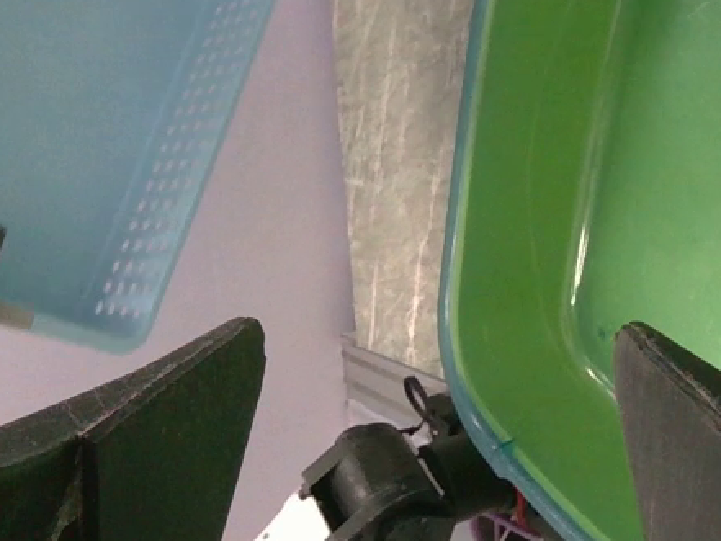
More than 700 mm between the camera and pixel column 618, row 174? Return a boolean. False
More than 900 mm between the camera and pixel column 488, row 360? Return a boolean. False
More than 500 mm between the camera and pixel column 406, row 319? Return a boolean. True
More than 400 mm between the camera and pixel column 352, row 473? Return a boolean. True
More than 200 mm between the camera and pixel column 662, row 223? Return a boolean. True
